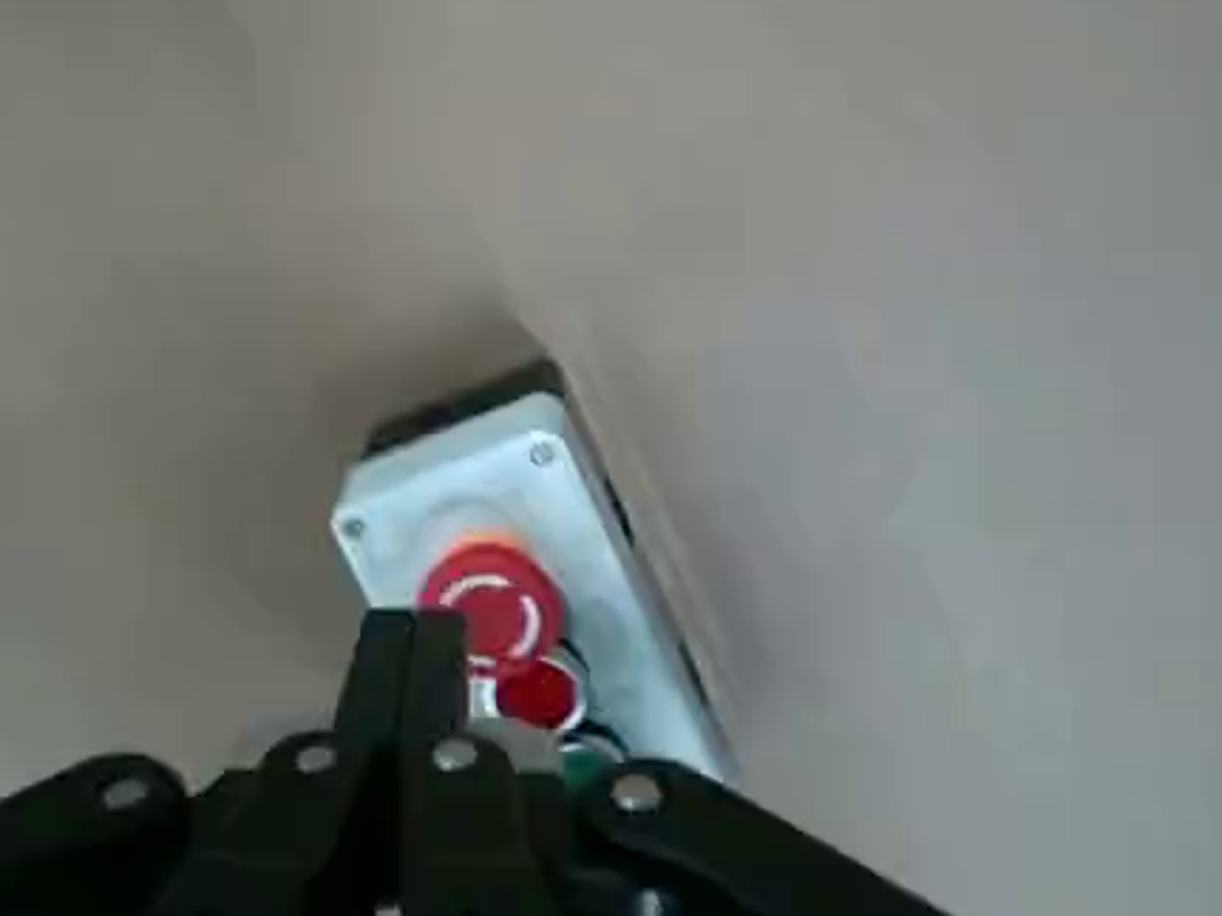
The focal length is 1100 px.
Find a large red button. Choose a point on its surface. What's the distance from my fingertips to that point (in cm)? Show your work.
Where the fingertips would meet: pixel (420, 670), depth ~ 15.6 cm
Large red button: pixel (514, 611), depth ~ 29.6 cm
Ahead = object depth - fingertip depth = 29.6 - 15.6 = 14.0 cm
Right of the fingertips ~ 1.8 cm
Down from the fingertips ~ 2.9 cm
Total distance = sqrt(ahead**2 + right**2 + down**2) = sqrt(14.0**2 + 1.8**2 + 2.9**2) = 14.4 cm
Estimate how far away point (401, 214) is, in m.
0.355
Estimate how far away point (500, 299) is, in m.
0.361
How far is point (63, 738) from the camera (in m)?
0.416
